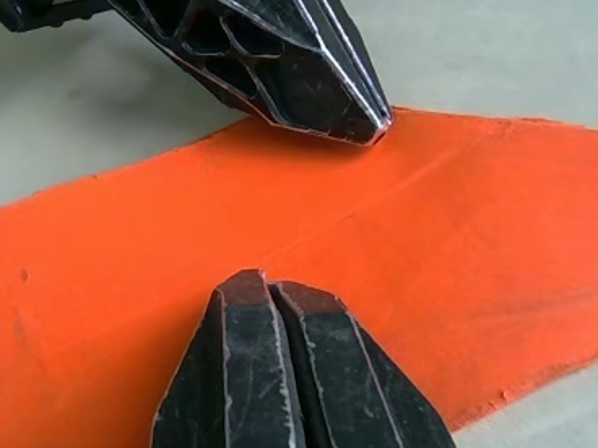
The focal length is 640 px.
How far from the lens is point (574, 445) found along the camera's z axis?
0.093 m

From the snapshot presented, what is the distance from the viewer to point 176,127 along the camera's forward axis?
13.6cm

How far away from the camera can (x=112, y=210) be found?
0.119 meters

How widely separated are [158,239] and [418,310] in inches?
1.85

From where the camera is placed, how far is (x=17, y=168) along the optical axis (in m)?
0.134

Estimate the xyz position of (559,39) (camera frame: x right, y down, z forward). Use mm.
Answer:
(53, -38, 135)

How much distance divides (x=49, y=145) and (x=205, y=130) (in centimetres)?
3.6

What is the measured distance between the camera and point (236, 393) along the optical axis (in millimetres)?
65

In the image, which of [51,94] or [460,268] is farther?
[51,94]

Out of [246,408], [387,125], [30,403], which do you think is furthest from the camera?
[387,125]

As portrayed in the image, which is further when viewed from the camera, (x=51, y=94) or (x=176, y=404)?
(x=51, y=94)

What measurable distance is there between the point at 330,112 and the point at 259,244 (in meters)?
0.028

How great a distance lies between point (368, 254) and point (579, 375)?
36mm

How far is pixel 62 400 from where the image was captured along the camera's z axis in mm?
96

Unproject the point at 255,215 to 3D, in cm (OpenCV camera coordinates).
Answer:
(-0.8, -0.2, 11.7)

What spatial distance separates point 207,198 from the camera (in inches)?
4.72

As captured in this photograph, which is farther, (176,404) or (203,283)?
(203,283)

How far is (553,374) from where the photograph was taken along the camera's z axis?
93 millimetres

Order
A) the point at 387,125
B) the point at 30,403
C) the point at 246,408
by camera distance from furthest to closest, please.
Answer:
the point at 387,125 > the point at 30,403 > the point at 246,408

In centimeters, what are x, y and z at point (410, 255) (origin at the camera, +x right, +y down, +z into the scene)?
(1.8, 0.5, 10.7)

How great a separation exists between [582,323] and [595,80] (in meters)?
0.055

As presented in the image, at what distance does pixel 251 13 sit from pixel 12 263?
6.2 cm

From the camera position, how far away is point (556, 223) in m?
0.105
